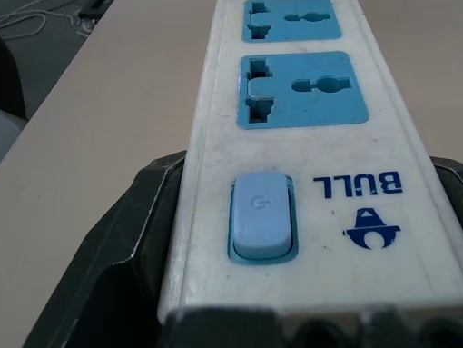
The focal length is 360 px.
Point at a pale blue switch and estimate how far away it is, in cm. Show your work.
Position in the image: (261, 204)
Edge pixels: (261, 172), (261, 259)
Size in pixels = 259 - 172 = 87 px
True size ≈ 1.6 cm
Distance from the camera = focal length * true size / size in pixels = 360 * 1.6 / 87 = 6.6 cm
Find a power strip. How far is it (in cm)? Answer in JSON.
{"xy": [309, 161], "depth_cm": 7.4}
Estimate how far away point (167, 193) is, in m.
0.07
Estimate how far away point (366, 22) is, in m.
0.12
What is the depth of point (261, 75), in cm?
10.5
